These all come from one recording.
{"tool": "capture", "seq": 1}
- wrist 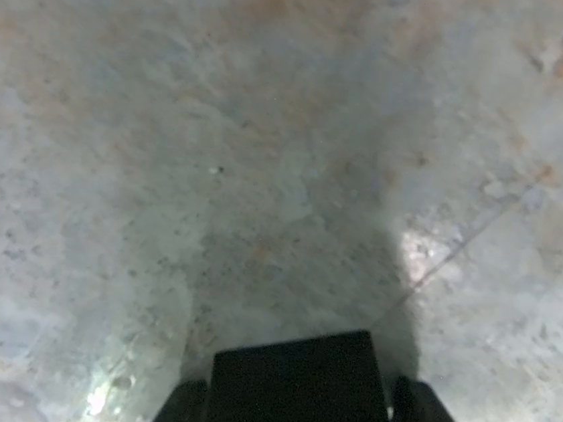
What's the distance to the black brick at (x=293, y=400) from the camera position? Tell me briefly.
3.3 inches from the camera.

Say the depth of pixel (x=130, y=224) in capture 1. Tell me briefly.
3.2 inches from the camera.

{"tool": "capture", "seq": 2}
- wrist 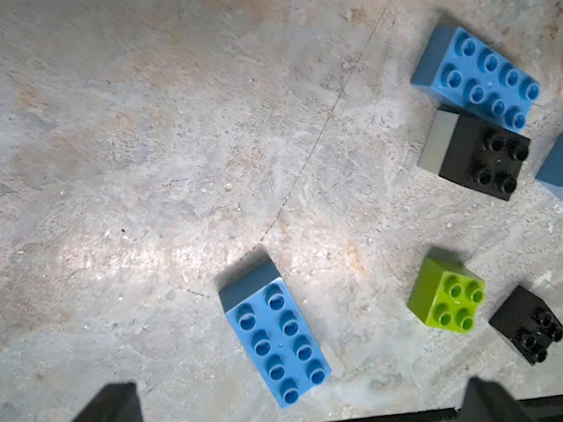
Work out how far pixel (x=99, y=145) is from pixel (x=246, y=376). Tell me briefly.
Estimated: 5.4 inches.

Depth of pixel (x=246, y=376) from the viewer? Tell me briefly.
Approximately 10.1 inches.

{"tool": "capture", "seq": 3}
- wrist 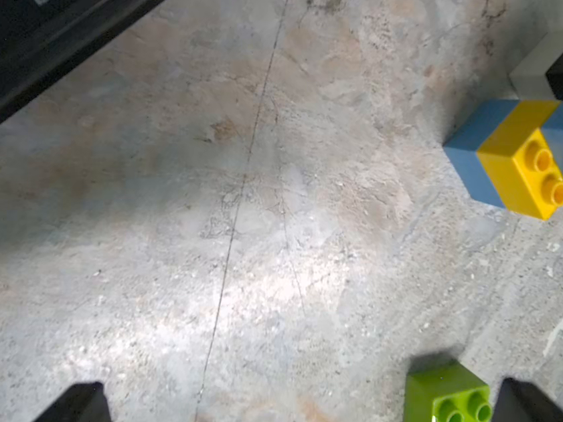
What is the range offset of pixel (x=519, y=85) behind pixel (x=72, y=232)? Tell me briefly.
1.9 inches, approximately.

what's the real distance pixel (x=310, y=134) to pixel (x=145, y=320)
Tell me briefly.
It comes to 3.4 inches.

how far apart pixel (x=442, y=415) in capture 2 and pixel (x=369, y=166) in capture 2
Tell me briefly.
Approximately 6.8 inches.

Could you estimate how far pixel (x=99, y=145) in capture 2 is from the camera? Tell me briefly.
Somewhere near 7.8 inches.

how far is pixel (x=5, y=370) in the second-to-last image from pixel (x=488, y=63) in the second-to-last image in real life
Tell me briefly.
~10.5 inches

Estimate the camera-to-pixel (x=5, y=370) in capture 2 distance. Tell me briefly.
I'd estimate 8.6 inches.

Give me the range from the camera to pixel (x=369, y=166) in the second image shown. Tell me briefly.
Approximately 9.4 inches.

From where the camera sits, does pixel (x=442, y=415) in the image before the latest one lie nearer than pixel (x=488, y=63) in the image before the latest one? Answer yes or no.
no

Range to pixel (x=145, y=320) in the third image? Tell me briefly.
Estimated at 6.6 inches.

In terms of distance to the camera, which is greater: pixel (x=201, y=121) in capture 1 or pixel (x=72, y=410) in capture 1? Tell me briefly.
Pixel (x=72, y=410) in capture 1.

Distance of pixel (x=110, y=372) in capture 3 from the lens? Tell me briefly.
Approximately 6.6 inches.

